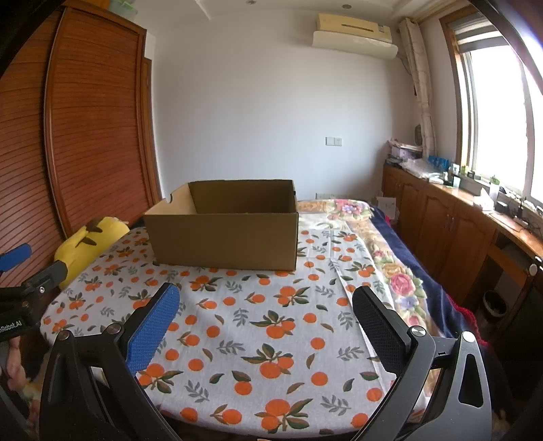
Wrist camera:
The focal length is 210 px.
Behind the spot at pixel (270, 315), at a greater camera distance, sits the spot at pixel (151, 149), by 5.4 feet.
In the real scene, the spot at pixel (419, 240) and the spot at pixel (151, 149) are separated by 9.0 feet, point to point.
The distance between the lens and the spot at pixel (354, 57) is 5.0 feet.
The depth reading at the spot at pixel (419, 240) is 4.5 feet.
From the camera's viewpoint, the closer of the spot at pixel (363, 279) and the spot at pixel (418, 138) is the spot at pixel (363, 279).
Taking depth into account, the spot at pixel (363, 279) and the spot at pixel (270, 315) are 0.6 feet apart.
